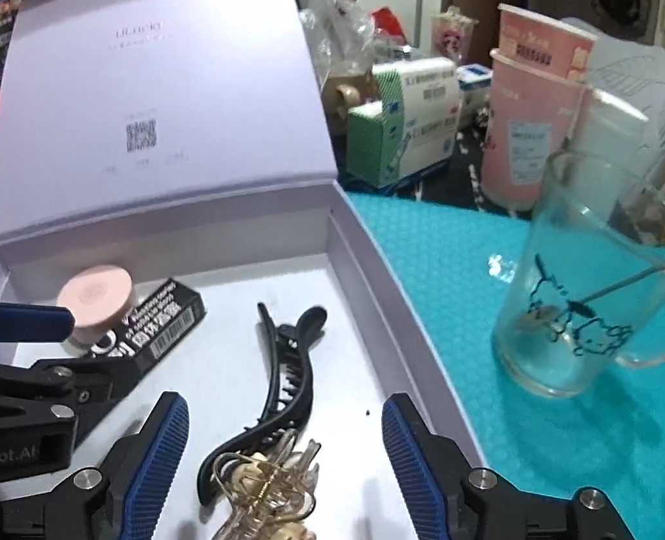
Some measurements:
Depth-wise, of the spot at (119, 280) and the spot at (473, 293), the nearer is the spot at (119, 280).
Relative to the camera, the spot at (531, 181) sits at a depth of 12.4 inches.
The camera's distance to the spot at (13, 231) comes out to 7.2 inches.
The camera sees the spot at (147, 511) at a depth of 2.7 inches.
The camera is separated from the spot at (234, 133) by 8.6 inches.
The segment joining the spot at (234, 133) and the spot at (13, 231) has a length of 5.9 inches.
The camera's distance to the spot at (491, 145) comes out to 12.6 inches.
